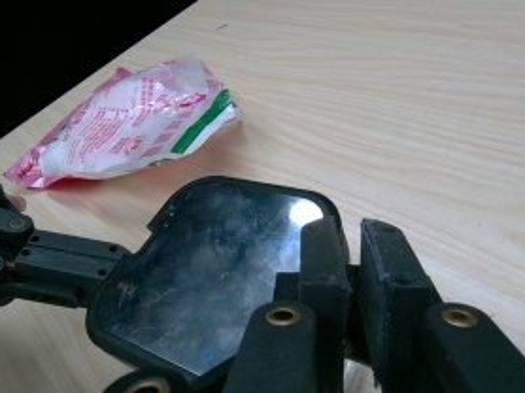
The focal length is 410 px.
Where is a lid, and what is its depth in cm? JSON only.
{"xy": [214, 269], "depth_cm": 11.5}
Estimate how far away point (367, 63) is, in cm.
34.5
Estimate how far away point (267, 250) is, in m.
0.117
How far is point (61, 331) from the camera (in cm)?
25.1
